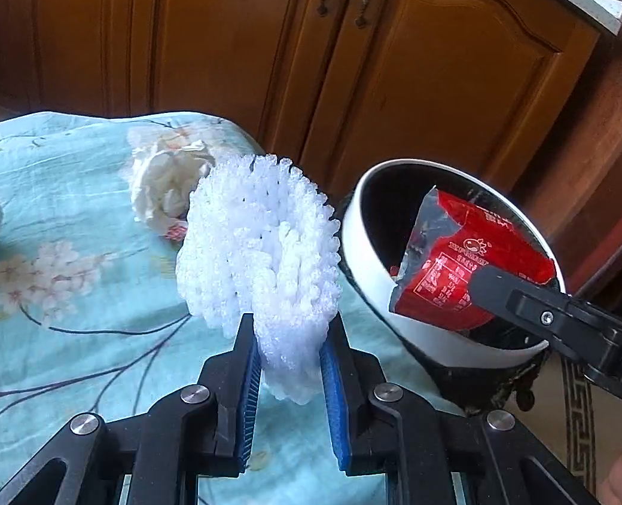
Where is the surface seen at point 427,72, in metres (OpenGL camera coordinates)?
(0.213, 0.318, -0.585)

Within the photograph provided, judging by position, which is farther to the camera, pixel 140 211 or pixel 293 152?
pixel 293 152

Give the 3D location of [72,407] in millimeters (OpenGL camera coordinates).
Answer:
(-117, -80, -145)

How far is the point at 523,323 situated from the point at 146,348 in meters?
0.180

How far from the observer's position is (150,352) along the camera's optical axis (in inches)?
7.00

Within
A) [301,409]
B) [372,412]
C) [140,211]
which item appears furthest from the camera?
[140,211]

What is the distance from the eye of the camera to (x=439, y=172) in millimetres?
337

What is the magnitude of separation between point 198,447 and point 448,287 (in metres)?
0.132

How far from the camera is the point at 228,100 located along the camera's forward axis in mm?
721

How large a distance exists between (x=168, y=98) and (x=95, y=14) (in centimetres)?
29.0

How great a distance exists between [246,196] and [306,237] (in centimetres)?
2.6

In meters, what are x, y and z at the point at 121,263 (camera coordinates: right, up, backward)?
(-0.116, -0.008, -0.207)

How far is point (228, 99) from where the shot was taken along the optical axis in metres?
0.721

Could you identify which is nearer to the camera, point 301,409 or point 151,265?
point 301,409

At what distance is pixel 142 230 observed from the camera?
0.227 m

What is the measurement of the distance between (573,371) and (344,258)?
3.517 ft

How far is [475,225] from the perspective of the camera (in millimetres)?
164

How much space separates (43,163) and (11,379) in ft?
0.595

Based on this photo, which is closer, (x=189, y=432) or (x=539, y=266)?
(x=189, y=432)

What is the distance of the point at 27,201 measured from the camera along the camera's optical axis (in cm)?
21.2

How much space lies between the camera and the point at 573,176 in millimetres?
584

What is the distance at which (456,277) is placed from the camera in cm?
16.3

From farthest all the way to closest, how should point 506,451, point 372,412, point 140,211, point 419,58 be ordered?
point 419,58 → point 140,211 → point 372,412 → point 506,451
